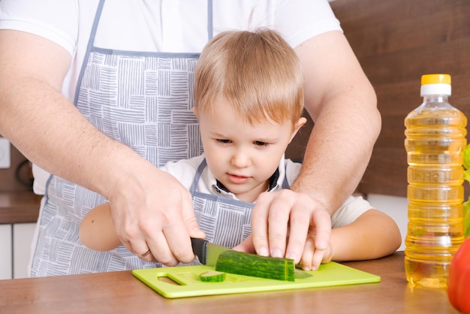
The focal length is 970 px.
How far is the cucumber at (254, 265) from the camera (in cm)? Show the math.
Opposite edges: (217, 259), (294, 272)
Physical span: about 10.7 cm
Span in pixels = sqrt((294 - 217)^2 + (272 - 259)^2) = 78 px
Distance from the camera = focal length * physical span / span in pixels = 970 * 10.7 / 78 = 133.1 cm
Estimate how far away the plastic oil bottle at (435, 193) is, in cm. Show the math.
Opposite edges: (435, 74), (435, 287)
Physical span: about 29.0 cm
Span in pixels = 287 - 74 = 213 px
Distance from the camera = focal length * physical span / span in pixels = 970 * 29.0 / 213 = 132.1 cm
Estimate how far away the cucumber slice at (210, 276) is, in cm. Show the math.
Opposite edges: (199, 276), (225, 276)
Physical span: about 3.6 cm
Span in pixels = 225 - 199 = 26 px
Distance from the camera = focal length * physical span / span in pixels = 970 * 3.6 / 26 = 134.3 cm
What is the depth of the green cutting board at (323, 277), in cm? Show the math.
Opposite edges: (150, 288), (374, 274)
Physical span: about 30.4 cm
Span in pixels = sqrt((374 - 150)^2 + (288 - 274)^2) = 224 px
Distance from the camera = focal length * physical span / span in pixels = 970 * 30.4 / 224 = 131.6 cm
